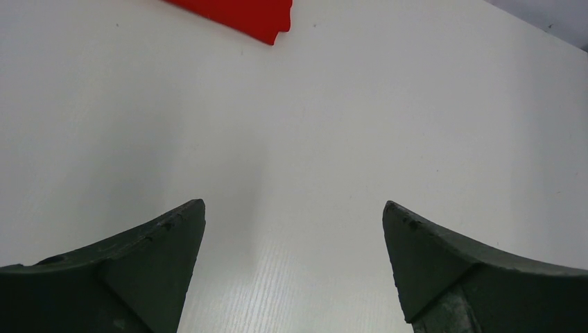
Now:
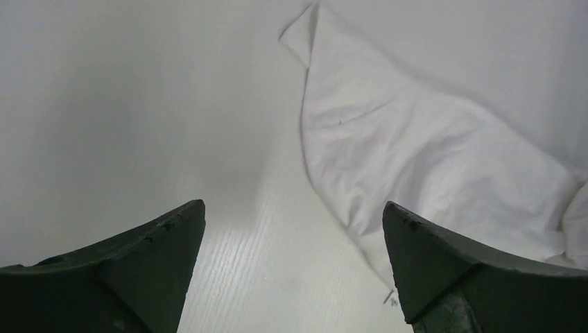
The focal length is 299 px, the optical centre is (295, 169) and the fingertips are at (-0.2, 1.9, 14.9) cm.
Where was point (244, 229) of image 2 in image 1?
[253, 286]
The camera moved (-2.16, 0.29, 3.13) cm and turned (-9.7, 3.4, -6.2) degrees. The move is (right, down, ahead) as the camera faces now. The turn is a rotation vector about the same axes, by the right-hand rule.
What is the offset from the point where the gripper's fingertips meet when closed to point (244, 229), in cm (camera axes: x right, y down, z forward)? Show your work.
Match in image 1: (253, 286)
Lens distortion: small
Corrected for the turn = (253, 286) rotated by (9.7, -3.4, 6.2) degrees = (228, 226)
Shift in x = 228 - 244 = -16 px
Pixels from centre = 228 - 295 = -67 px
Depth = (focal length * move right - pixels from centre * move ahead) / shift = (299 * (-2.16) - (-67) * 3.13) / (-16) = (-645.84 - (-209.71)) / (-16) = -436.13 / (-16) = 27.3 cm
Right of the camera = (x - centre x) * depth / focal length = (244 - 295) * 27.3 / 299 = -4.7 cm
Down from the camera = (y - centre y) * depth / focal length = (229 - 169) * 27.3 / 299 = 5.5 cm
Offset = (right, down, depth) - fingertips = (-4.7, 5.5, 27.3) - (-0.2, 1.9, 14.9) = (-4.5, 3.6, 12.4) cm
Is that point where the fingertips would close? no
